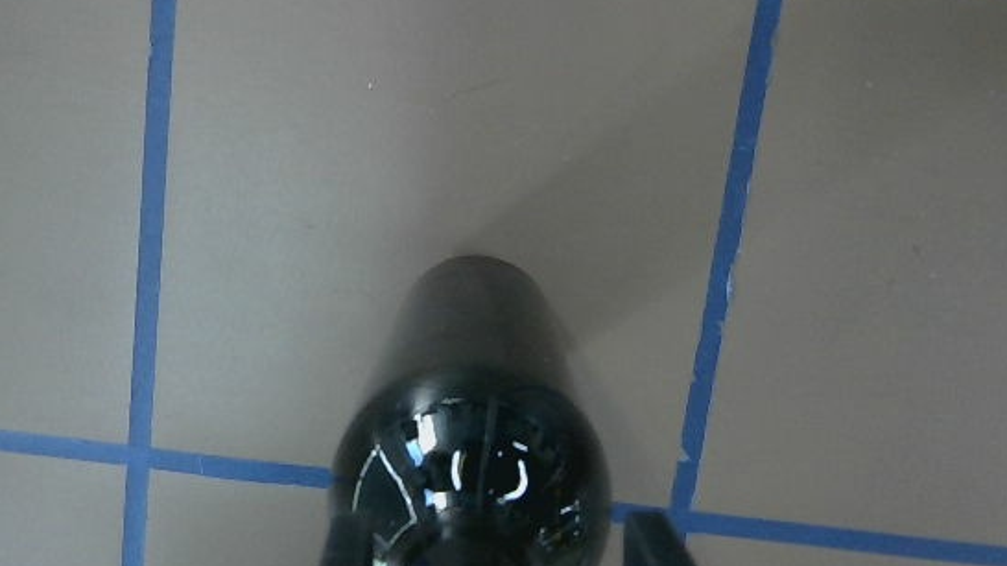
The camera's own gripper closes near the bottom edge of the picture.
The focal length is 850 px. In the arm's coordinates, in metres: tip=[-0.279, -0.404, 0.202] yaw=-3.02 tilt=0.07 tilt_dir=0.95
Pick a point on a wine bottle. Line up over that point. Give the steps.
Wine bottle: at (473, 458)
Where the gripper would land: (497, 561)
Gap right in the picture ≈ -0.004 m
Gap up in the picture ≈ 0.006 m
Picture right, in the arm's axes = (cos(yaw), sin(yaw)) = (cos(-3.02), sin(-3.02)) = (-0.993, -0.121)
Picture up, in the arm's axes = (-sin(yaw), cos(yaw)) = (0.121, -0.993)
Move = gap right × picture right + gap up × picture up = -0.004 × (-0.993, -0.121) + 0.006 × (0.121, -0.993) = (0.005, -0.005) m
New position = tip + move = (-0.279, -0.404) + (0.005, -0.005) = (-0.274, -0.409) m
Distance to move = √(0.005² + (-0.005)²) = 0.007 m
Lined up already (within 0.02 m)? 0.007 < 0.02, so yes
